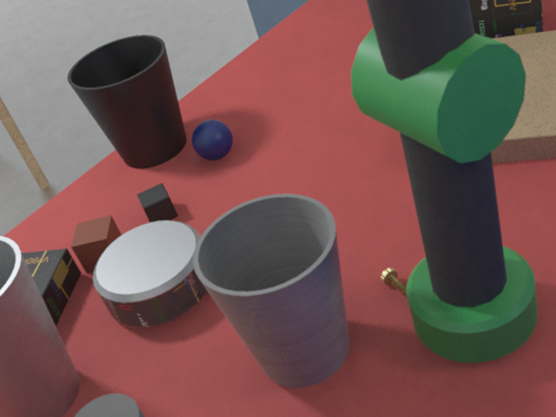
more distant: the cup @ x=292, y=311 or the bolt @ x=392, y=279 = The bolt.
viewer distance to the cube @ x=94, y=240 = 0.63 meters.
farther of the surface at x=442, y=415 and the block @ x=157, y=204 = The block @ x=157, y=204.
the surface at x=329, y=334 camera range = 0.47 meters.
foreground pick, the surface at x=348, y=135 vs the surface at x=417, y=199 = The surface at x=417, y=199.
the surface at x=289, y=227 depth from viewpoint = 0.50 meters.
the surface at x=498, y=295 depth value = 0.46 meters.
